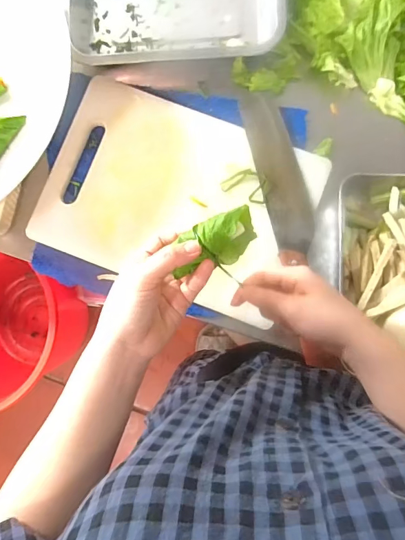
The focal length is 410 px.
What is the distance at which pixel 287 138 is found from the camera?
49.1 centimetres

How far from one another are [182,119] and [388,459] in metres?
0.43

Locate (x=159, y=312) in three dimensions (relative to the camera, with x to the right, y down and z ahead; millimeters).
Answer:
(-37, 36, 349)

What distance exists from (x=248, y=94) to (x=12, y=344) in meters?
1.15

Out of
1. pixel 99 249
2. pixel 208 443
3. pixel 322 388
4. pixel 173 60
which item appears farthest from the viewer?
pixel 173 60

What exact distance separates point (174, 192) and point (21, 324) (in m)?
1.04

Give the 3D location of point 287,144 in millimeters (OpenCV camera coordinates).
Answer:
(101, -148, 491)

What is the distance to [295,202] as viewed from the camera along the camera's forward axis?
0.48 m

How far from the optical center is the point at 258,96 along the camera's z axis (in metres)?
0.50

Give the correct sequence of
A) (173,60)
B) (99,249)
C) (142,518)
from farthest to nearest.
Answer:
(173,60), (99,249), (142,518)

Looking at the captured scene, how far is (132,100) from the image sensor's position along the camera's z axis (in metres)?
0.51

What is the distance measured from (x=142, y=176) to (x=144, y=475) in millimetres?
356

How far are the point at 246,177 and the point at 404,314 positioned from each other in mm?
231

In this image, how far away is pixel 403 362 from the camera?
335 mm

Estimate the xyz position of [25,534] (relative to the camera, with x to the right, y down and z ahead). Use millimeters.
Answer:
(-126, 189, 290)

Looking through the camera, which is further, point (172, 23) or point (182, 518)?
point (172, 23)

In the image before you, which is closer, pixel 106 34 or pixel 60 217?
pixel 60 217

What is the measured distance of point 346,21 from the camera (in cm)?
48.2

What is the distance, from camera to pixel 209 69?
52.1 centimetres

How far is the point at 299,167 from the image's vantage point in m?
0.49

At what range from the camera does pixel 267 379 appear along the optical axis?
1.149 ft

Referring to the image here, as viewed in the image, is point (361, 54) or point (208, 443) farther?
point (361, 54)
